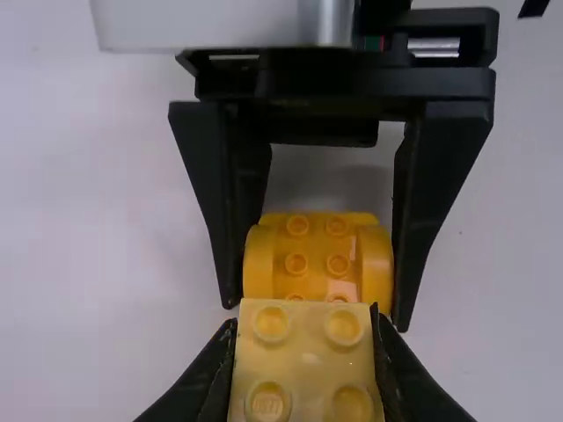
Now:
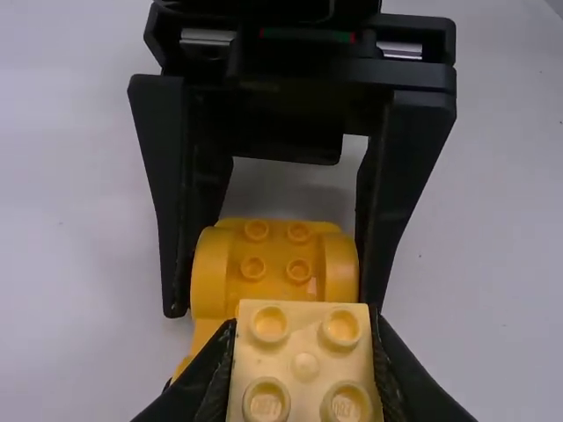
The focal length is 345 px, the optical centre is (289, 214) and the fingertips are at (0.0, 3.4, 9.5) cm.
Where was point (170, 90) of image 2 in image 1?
[206, 115]
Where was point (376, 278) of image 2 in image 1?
[409, 279]
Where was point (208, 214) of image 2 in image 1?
[252, 209]
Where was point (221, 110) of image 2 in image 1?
[257, 114]
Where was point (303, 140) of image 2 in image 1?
[340, 130]
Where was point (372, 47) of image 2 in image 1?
[403, 53]
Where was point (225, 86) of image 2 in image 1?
[257, 101]
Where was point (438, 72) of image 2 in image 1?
[475, 78]
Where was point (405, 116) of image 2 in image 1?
[439, 128]
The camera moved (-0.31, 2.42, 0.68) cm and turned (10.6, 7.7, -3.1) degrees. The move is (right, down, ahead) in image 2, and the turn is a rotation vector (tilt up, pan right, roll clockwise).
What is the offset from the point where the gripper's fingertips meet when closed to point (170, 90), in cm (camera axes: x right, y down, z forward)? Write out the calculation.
Match in image 1: (206, 115)
Lens distortion: small
Corrected for the turn = (206, 115) rotated by (-10.6, -7.7, 3.1) degrees = (163, 173)
Disparity in y = 173 - 90 = 83 px
Pixels from centre = 173 - 214 = -41 px
Depth = (focal length × move down - pixels from centre × move ahead) / disparity = (345 × 2.42 - (-41) × 0.68) / 83 = (834.9 - (-27.88)) / 83 = 862.78 / 83 = 10.4 cm
Right of the camera = (x - centre x) × depth / focal length = (170 - 289) × 10.4 / 345 = -3.6 cm
Down from the camera = (y - centre y) × depth / focal length = (90 - 214) × 10.4 / 345 = -3.7 cm
From the fingertips = (right, down, depth) - fingertips = (-3.6, -3.7, 10.4) - (0.0, 3.4, 9.5) = (-3.6, -7.1, 0.9) cm
Between the fingers? no
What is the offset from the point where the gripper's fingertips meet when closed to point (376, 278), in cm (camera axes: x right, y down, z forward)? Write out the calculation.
Match in image 1: (409, 279)
Lens distortion: small
Corrected for the turn = (409, 279) rotated by (-10.6, -7.7, 3.1) degrees = (359, 350)
Disparity in y = 350 - 278 = 72 px
Pixels from centre = 350 - 214 = 136 px
Depth = (focal length × move down - pixels from centre × move ahead) / disparity = (345 × 2.42 - 136 × 0.68) / 72 = (834.9 - 92.48) / 72 = 742.42 / 72 = 10.3 cm
Right of the camera = (x - centre x) × depth / focal length = (376 - 289) × 10.3 / 345 = 2.6 cm
Down from the camera = (y - centre y) × depth / focal length = (278 - 214) × 10.3 / 345 = 1.9 cm
From the fingertips = (right, down, depth) - fingertips = (2.6, 1.9, 10.3) - (0.0, 3.4, 9.5) = (2.6, -1.5, 0.8) cm
Between the fingers? maybe
